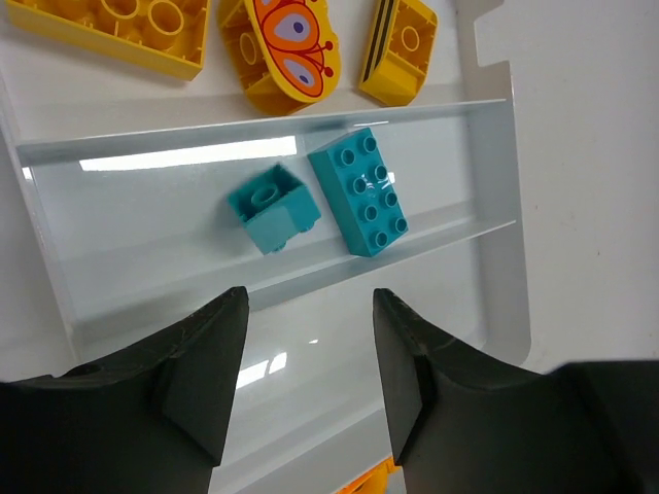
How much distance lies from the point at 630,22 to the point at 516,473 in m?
0.527

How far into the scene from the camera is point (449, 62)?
0.268m

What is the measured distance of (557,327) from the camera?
0.378m

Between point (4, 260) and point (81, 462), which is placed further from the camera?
point (4, 260)

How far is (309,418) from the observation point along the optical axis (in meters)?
0.232

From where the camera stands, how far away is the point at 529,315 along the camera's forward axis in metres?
0.283

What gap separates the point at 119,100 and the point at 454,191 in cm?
21.0

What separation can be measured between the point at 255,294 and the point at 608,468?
0.183 metres

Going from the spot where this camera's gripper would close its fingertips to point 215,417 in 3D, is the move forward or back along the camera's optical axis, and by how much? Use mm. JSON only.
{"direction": "back", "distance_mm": 41}

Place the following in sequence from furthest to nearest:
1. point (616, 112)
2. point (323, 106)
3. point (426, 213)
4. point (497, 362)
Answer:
point (616, 112), point (426, 213), point (323, 106), point (497, 362)

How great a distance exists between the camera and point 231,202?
193 millimetres

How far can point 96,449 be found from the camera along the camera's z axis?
57mm

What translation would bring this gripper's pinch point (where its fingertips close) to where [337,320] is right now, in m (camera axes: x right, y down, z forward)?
(0.009, 0.024, 0.087)

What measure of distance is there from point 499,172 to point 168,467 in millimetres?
262

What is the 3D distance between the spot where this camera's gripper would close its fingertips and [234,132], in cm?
8.7

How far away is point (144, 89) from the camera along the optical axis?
171 millimetres

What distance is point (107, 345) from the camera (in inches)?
6.71

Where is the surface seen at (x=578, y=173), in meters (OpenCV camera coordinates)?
(0.232, -0.075, 0.376)

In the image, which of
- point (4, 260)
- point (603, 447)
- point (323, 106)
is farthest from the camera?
point (323, 106)

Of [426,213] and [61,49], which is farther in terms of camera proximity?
[426,213]

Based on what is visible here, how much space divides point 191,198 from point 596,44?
40.6 centimetres

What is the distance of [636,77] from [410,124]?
0.342 m

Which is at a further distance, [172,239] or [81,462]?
[172,239]

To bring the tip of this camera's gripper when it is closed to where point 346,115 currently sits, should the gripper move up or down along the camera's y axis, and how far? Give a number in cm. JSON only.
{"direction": "up", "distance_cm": 8.3}

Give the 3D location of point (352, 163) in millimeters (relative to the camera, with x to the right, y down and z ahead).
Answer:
(11, -45, 204)

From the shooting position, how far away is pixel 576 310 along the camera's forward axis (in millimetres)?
393

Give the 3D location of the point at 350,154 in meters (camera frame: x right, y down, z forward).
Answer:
(0.010, -0.050, 0.206)
